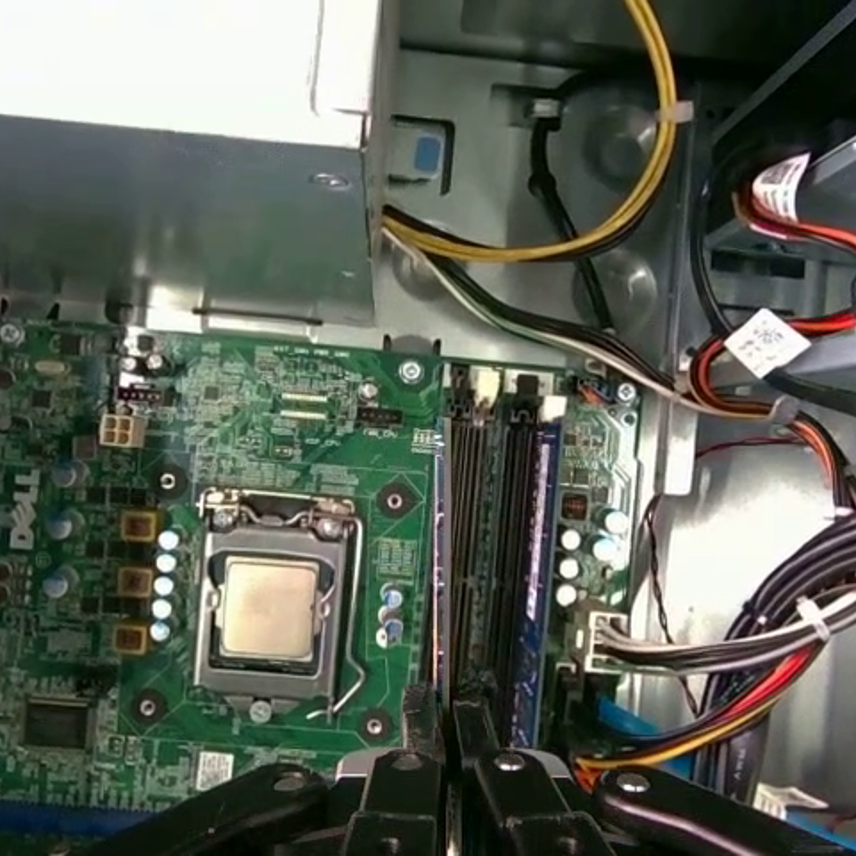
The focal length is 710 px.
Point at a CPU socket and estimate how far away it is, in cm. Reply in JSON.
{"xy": [282, 551], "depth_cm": 22.9}
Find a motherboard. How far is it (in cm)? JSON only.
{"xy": [198, 551], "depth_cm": 23.2}
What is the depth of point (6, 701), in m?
0.23
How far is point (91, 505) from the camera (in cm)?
23.3
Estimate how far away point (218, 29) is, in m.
0.09
